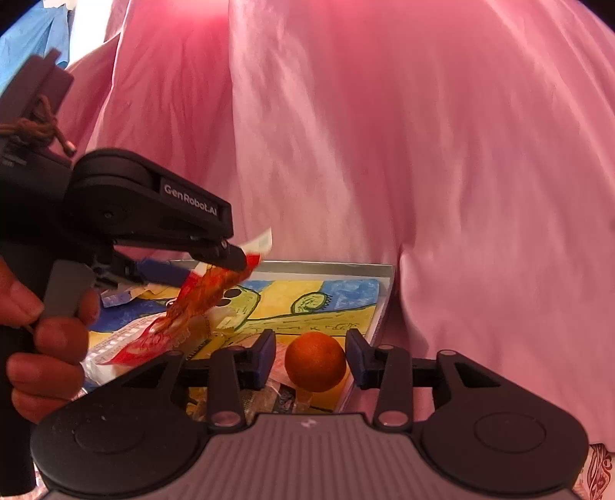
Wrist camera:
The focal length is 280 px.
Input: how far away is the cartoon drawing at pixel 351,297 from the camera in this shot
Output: 28.9 centimetres
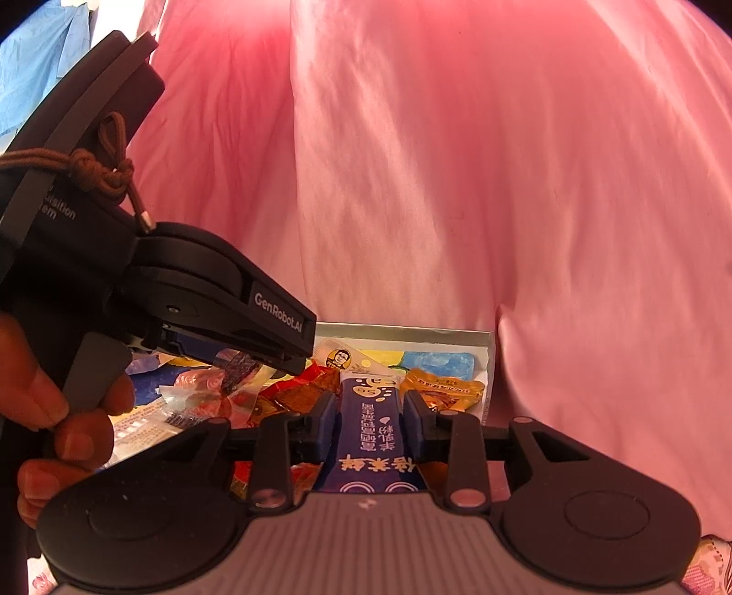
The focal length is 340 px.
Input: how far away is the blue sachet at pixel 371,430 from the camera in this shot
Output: 11.6 centimetres
